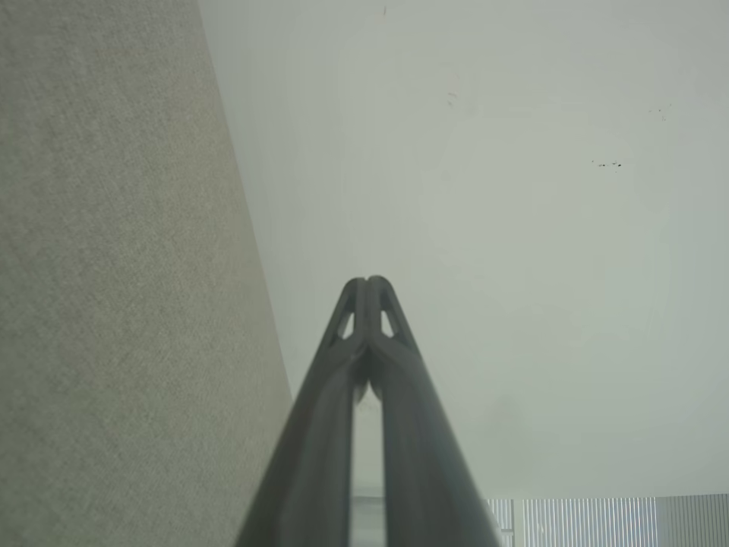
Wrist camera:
Query: which is nearer, the spot at pixel column 51, row 299 or the spot at pixel column 210, row 502
Result: The spot at pixel column 51, row 299.
Query: Estimate the camera's range to the spot at pixel column 522, row 492.
Result: 103.9 cm.
Query: I want to know how far the spot at pixel column 644, row 432 is from the camera.
Result: 84.7 cm.
Query: So how far away from us is the spot at pixel column 154, row 344 in this picture?
Result: 21.3 cm.
Query: In the actual world, the spot at pixel column 154, row 344 is how far from the spot at pixel column 522, row 492?
Result: 116.0 cm.
Query: The spot at pixel column 396, row 248 is how far from the camera?
Result: 63.7 cm.
Query: Estimate depth: the spot at pixel column 13, row 425.
Result: 13.7 cm.
Query: How far is the spot at pixel column 396, row 248 located from the spot at pixel column 644, row 432?
Result: 77.8 cm.
